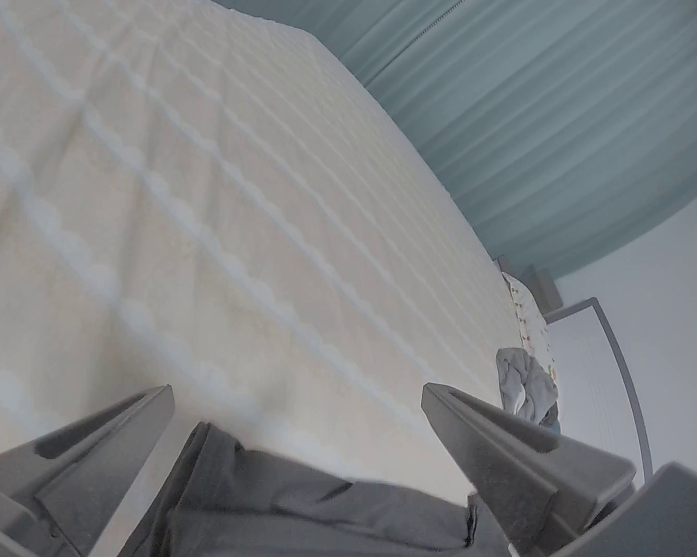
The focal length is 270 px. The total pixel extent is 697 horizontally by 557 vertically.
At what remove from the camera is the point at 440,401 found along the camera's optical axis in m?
0.089

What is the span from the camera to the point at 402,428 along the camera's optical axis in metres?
0.269

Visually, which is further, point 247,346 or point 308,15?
point 308,15

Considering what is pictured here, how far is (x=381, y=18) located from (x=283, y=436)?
1.629 metres

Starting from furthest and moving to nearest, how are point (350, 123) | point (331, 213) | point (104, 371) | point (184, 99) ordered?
point (350, 123), point (331, 213), point (184, 99), point (104, 371)

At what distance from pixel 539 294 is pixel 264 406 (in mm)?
1993

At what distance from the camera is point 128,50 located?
169 mm

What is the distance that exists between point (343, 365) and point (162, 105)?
298 millimetres

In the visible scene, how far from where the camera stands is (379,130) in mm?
744

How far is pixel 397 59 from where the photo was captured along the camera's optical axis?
3.688ft

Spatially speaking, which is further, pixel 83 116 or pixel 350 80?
pixel 350 80

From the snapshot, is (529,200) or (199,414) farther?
(529,200)

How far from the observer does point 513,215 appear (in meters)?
1.544

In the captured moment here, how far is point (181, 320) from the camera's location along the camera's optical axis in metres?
0.145

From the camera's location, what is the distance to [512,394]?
58.9 centimetres

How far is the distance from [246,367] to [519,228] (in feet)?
6.126

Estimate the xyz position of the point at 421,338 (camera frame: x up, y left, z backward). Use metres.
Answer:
(-0.083, -0.102, -0.377)

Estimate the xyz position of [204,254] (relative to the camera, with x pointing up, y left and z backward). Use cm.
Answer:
(1.6, 10.2, -17.3)

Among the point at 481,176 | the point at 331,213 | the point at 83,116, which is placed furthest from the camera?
the point at 481,176

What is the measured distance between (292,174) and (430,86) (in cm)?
131.8

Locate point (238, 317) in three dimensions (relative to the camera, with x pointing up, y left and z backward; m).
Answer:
(-0.028, 0.076, -0.178)

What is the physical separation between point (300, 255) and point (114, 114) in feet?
0.687

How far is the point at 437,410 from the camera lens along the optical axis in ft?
0.300
